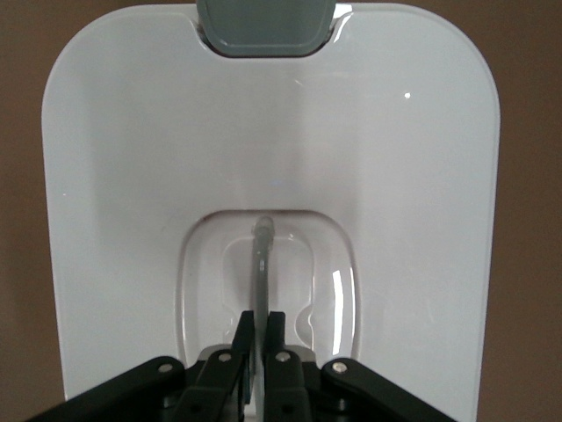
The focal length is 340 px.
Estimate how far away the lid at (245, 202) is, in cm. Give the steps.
Actual span ≈ 23.7 cm
Edge pixels: (47, 190), (494, 217)
Span in the image = √((494 − 47)² + (217 − 190)²) = 448 px
Depth = focal length × actual span ÷ span in the image = 340 × 23.7 ÷ 448 = 18.0 cm
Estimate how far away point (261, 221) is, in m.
0.179
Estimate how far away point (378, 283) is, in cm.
17.8
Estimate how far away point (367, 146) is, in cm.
17.0
